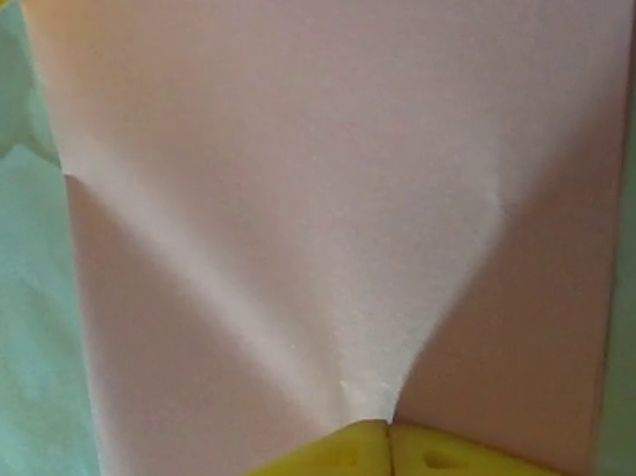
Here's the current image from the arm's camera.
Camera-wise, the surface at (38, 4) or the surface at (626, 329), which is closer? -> The surface at (626, 329) is closest.
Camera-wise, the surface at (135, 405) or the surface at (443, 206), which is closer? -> The surface at (443, 206) is closest.
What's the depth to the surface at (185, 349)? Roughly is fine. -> The depth is 118 millimetres.
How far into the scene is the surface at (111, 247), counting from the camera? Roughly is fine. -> The depth is 124 millimetres.
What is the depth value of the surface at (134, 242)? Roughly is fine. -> The surface at (134, 242) sits about 117 millimetres away.
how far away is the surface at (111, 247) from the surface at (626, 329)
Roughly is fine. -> I get 89 millimetres.
